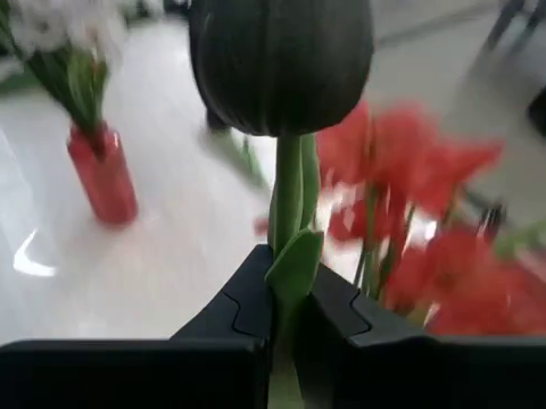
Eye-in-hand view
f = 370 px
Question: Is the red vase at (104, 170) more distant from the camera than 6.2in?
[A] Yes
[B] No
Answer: [A] Yes

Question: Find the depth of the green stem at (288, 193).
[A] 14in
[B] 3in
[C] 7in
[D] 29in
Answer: [B] 3in

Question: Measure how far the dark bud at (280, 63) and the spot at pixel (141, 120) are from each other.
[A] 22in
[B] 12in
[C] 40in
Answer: [A] 22in

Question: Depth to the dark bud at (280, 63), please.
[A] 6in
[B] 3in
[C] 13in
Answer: [B] 3in

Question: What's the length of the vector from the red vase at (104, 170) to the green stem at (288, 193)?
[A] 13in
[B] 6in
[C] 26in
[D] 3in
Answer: [A] 13in

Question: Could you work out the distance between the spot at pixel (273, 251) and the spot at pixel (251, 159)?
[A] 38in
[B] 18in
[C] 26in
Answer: [B] 18in

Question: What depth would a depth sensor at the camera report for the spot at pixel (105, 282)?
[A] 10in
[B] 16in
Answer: [B] 16in

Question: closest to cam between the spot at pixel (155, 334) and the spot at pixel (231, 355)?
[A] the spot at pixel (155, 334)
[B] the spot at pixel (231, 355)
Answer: [B] the spot at pixel (231, 355)

